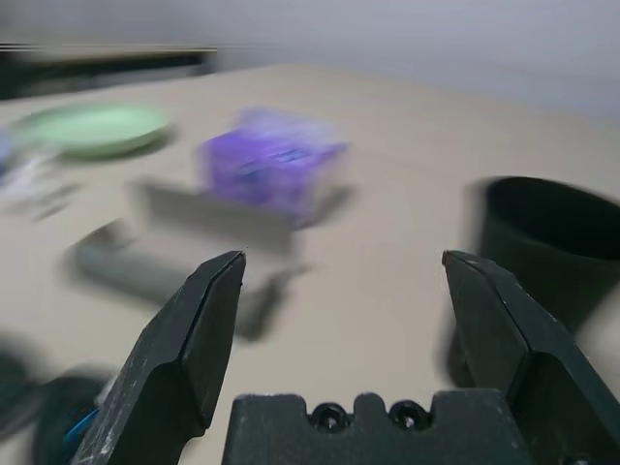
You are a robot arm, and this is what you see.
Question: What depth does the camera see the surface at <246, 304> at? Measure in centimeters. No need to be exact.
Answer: about 24 centimeters

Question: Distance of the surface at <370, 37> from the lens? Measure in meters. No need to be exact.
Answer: about 1.16 meters

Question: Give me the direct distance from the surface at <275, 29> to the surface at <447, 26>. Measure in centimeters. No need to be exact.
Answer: about 58 centimeters

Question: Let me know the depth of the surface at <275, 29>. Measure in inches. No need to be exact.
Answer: about 51 inches

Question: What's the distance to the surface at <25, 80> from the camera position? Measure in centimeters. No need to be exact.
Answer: about 92 centimeters

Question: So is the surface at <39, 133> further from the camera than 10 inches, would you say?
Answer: yep

